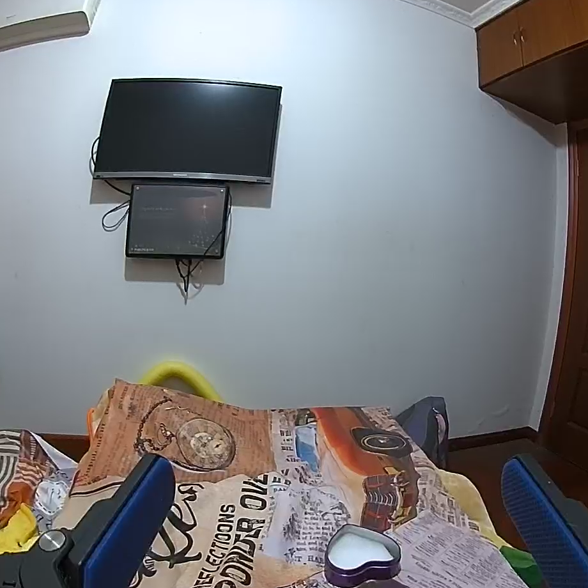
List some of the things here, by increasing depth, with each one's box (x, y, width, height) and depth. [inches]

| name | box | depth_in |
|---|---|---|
| purple heart-shaped tin | [325, 524, 76, 64] | 18.7 |
| black wall-mounted television | [94, 79, 187, 105] | 49.4 |
| small black monitor | [126, 183, 103, 76] | 53.3 |
| brown wooden door | [477, 10, 46, 77] | 58.4 |

